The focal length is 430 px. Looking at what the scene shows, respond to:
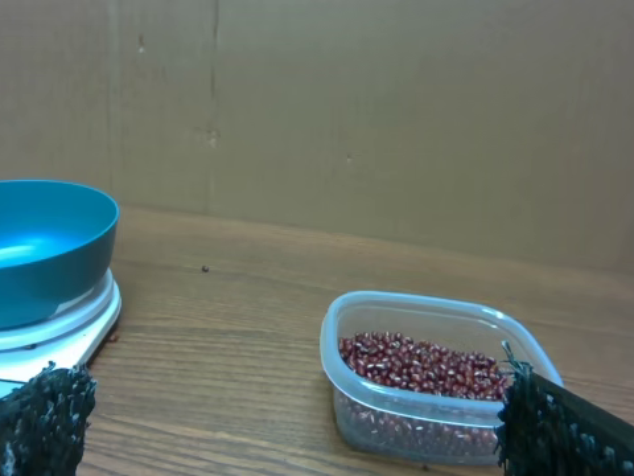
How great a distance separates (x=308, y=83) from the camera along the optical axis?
55.6cm

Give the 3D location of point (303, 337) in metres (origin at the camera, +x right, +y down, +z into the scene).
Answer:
(-0.013, 0.094, 0.404)

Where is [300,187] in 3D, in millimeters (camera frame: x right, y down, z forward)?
(-24, -73, 613)

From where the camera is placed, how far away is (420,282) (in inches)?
20.92

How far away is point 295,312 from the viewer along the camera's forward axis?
440 millimetres

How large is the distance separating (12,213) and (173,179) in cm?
24.9

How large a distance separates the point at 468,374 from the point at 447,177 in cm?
33.6

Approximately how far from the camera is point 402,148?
58.6 cm

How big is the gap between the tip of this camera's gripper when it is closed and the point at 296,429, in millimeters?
237

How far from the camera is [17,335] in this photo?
301 mm

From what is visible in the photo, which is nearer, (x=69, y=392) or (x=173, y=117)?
(x=69, y=392)

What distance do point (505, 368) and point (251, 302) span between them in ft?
0.798

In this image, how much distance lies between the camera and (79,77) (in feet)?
1.847

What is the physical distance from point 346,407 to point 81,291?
21.8 cm

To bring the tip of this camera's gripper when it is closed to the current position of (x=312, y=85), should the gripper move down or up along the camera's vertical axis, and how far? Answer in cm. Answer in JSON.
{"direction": "up", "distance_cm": 23.3}

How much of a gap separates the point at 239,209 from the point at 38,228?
27.9cm

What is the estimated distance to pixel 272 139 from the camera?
58.8 cm

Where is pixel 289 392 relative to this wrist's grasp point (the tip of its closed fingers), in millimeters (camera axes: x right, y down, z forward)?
(-18, 88, 246)

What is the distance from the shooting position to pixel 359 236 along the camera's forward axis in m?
0.635

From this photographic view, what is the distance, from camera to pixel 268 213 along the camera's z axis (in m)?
0.631

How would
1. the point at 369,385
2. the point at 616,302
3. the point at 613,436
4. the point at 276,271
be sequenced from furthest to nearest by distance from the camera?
the point at 616,302 > the point at 276,271 > the point at 369,385 > the point at 613,436

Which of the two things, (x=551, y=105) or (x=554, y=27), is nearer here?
(x=554, y=27)

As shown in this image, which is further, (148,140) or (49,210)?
(148,140)

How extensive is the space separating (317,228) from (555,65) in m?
0.369

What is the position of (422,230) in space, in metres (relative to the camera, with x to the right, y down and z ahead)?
(0.153, -0.011, 0.631)

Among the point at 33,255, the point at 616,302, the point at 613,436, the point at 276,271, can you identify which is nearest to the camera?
the point at 613,436

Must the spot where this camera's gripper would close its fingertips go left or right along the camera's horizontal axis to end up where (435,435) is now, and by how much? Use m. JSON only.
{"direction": "right", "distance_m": 0.077}
